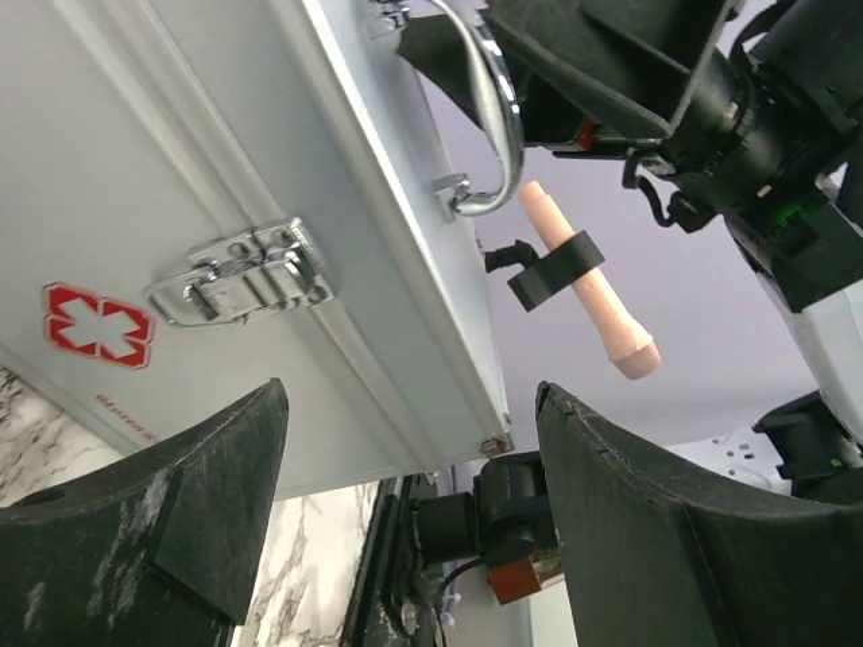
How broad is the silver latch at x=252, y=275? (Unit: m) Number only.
0.026
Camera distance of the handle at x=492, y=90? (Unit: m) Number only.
0.171
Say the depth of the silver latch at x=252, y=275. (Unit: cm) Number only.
15.0
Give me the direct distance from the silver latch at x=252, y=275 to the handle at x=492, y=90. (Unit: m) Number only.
0.096
